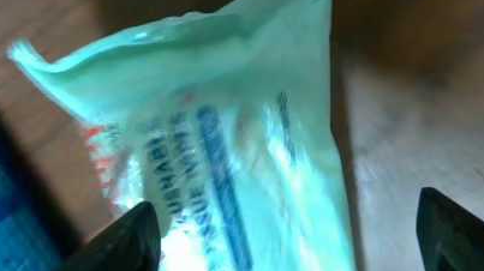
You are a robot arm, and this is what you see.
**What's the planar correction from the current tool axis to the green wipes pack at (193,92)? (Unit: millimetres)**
23 millimetres left, 25 millimetres up

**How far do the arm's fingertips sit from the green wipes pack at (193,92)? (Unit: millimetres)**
about 41 millimetres

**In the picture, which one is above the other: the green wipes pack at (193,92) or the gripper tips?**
the green wipes pack at (193,92)

